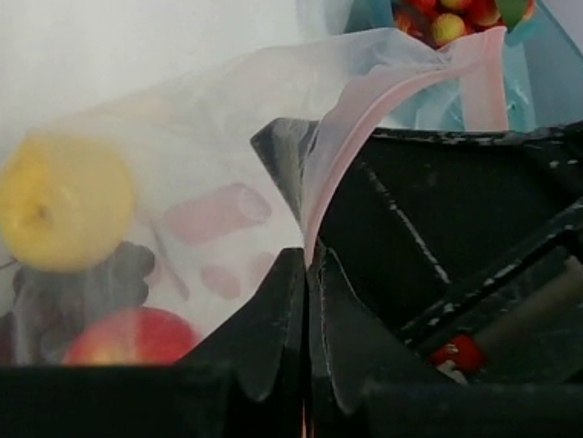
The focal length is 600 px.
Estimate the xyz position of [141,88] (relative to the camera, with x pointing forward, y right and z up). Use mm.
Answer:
(441, -111, 97)

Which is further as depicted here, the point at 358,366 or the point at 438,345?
the point at 438,345

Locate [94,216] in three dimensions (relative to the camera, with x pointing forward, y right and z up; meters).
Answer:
(0.304, -0.100, 0.001)

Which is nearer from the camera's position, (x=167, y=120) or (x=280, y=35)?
(x=167, y=120)

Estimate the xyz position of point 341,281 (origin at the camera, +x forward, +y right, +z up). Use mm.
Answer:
(119, 10, -12)

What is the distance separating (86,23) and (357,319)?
39.5 cm

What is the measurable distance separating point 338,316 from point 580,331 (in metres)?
0.053

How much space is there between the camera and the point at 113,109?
42.5cm

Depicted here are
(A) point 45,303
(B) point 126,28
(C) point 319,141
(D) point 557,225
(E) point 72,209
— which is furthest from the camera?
(B) point 126,28

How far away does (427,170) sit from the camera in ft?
0.518

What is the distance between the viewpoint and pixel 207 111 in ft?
1.536

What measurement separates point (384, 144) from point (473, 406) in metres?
0.136

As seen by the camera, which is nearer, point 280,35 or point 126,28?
point 126,28

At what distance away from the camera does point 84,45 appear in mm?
420

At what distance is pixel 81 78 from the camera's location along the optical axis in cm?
41.5

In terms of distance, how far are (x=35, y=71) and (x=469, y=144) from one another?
33.5 centimetres

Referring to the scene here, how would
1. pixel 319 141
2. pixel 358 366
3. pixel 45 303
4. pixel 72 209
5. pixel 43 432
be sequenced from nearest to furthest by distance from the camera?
pixel 43 432 → pixel 358 366 → pixel 319 141 → pixel 72 209 → pixel 45 303

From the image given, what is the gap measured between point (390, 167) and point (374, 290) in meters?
0.034

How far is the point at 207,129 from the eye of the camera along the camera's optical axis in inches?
18.25

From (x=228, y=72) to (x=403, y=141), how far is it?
1.154ft

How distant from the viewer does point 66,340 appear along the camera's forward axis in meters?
0.354

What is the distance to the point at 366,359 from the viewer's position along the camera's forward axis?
0.081 meters

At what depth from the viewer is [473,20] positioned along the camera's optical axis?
60.7 centimetres
